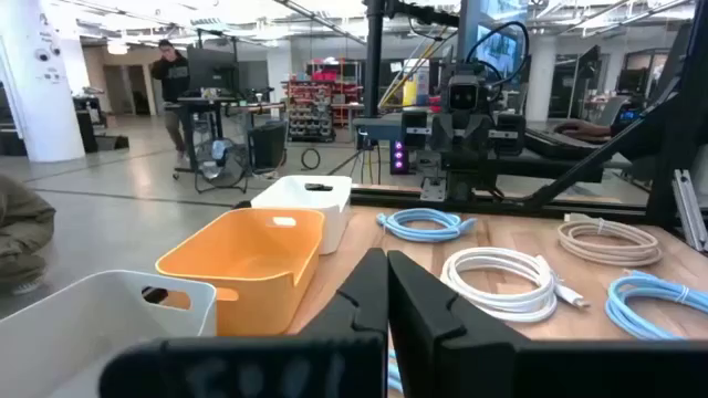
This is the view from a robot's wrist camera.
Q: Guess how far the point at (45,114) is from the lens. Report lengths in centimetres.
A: Approximately 347.4 cm
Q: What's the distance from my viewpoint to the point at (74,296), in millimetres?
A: Approximately 308 mm
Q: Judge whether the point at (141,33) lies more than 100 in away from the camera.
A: Yes
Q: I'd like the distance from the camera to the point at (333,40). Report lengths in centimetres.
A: Approximately 396.4 cm
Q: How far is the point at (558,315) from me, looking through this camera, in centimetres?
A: Approximately 34.4 cm
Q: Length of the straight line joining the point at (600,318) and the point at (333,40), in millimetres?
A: Approximately 4138 mm
